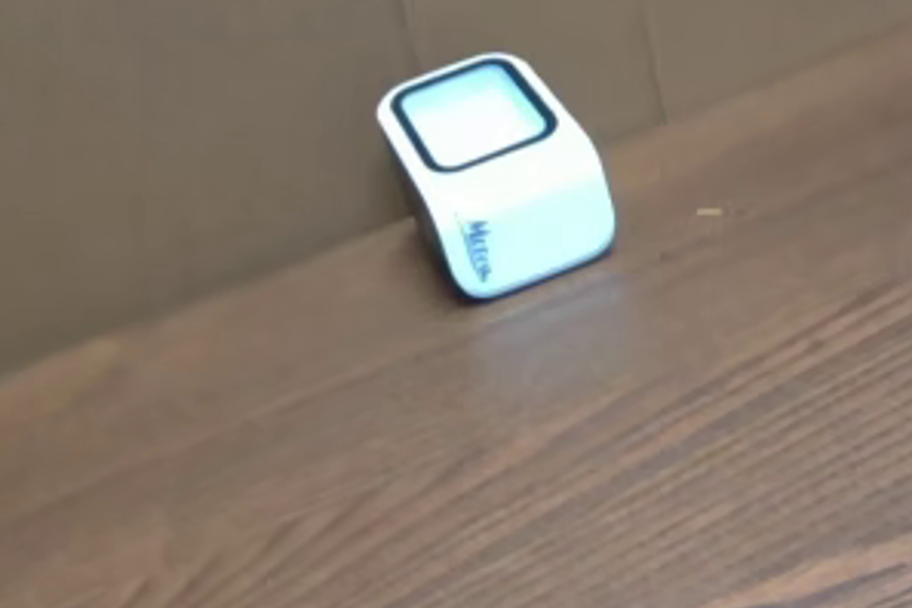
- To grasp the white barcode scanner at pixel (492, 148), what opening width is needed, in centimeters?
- The white barcode scanner at pixel (492, 148) has a width of 9.4 centimeters.
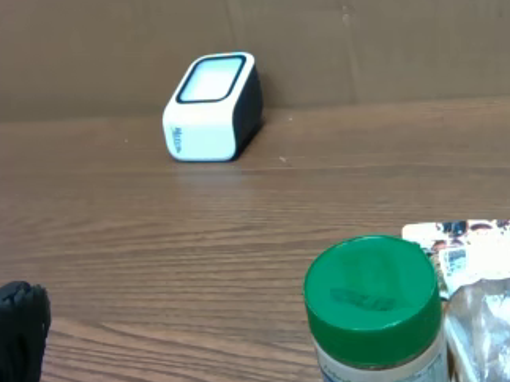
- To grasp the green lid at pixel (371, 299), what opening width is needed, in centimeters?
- The green lid at pixel (371, 299) has a width of 6.0 centimeters.
